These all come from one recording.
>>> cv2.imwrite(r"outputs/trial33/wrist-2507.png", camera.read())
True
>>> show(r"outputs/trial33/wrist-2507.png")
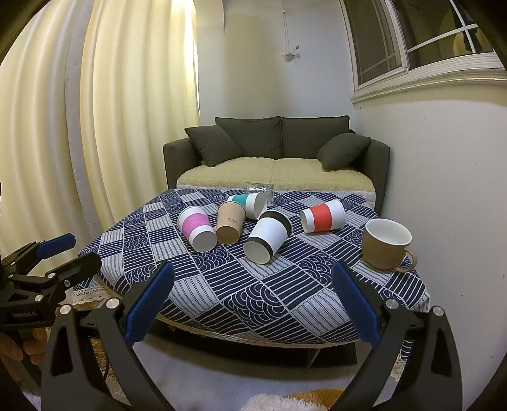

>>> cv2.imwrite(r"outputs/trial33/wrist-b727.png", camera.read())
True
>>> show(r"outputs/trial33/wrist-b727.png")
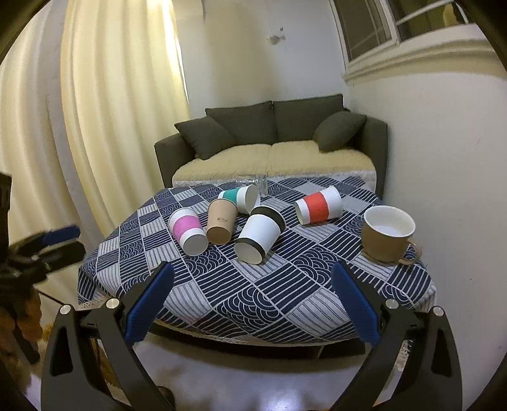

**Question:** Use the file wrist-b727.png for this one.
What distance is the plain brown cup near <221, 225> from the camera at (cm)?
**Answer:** About 37.6 cm

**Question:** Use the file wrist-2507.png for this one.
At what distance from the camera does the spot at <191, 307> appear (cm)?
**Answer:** About 28.3 cm

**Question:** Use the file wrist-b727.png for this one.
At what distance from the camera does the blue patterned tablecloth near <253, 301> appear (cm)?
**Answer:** About 26.1 cm

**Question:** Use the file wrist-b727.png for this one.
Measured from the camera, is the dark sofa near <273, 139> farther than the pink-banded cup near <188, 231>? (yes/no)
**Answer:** Yes

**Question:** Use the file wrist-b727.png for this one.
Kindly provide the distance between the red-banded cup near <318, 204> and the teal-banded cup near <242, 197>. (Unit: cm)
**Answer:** About 17.6 cm

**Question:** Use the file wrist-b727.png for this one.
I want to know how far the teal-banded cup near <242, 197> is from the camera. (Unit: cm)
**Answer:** About 45.3 cm

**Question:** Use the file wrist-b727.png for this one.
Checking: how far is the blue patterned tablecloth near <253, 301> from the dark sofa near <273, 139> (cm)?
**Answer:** About 131.3 cm

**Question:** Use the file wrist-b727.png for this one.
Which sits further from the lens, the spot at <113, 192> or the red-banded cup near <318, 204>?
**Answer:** The spot at <113, 192>

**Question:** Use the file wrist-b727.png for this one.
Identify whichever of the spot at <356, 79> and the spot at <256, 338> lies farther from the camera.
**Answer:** The spot at <356, 79>

